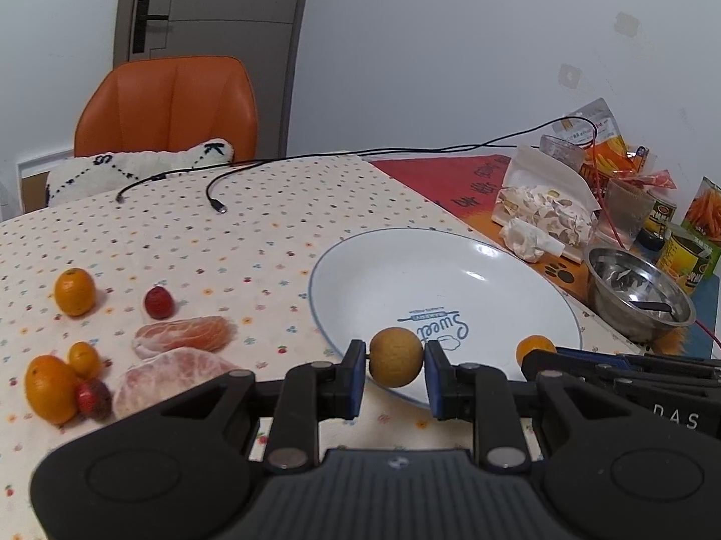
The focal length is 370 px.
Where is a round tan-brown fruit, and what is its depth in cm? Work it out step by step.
Location: (396, 363)
Edge pixels: (396, 327), (396, 388)
Size in the image = 388 - 327 = 61 px
Physical size ≈ 2.7 cm
Depth = focal length * physical size / size in the image = 370 * 2.7 / 61 = 16.4 cm
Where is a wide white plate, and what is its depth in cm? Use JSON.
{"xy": [386, 272], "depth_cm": 32.5}
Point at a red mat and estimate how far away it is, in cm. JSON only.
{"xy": [446, 177], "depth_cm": 64.3}
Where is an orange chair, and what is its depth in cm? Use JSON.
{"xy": [171, 109], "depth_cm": 73.4}
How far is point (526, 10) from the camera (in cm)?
76.6
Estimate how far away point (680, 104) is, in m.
0.570
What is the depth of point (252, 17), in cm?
134.1
